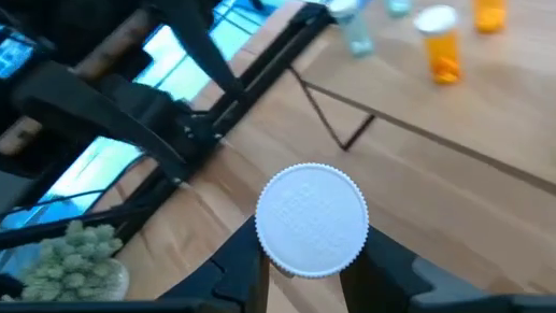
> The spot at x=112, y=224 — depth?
The spot at x=112, y=224 sits about 59.0 cm away.
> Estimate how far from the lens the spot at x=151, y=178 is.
Around 67.0 cm.
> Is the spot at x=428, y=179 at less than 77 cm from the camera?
yes
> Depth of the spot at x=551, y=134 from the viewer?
Looks like 23.7 cm.
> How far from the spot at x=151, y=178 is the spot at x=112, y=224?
Roughly 11.7 cm.
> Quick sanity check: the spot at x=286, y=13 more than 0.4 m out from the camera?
yes
